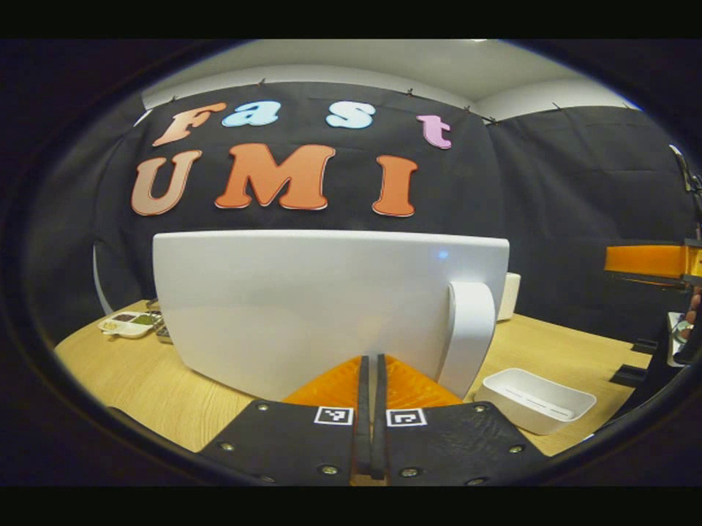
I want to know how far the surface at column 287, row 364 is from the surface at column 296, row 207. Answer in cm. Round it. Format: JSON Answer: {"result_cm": 67}
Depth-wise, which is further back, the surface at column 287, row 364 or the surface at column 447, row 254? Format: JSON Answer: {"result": "surface at column 287, row 364"}
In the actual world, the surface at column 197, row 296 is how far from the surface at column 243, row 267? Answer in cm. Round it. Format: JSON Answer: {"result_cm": 6}
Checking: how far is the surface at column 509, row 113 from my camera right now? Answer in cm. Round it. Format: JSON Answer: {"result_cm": 80}
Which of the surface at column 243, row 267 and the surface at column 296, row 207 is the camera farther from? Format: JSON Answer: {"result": "surface at column 296, row 207"}
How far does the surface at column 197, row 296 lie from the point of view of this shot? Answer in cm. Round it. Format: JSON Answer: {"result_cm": 16}
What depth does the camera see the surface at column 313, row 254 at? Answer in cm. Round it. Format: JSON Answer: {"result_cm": 13}
